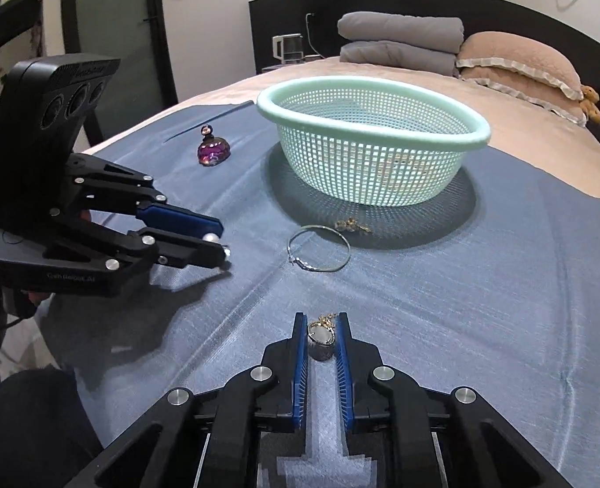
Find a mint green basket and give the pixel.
(x=484, y=131)

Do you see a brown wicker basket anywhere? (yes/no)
No

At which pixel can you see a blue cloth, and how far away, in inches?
(x=493, y=270), 6 inches

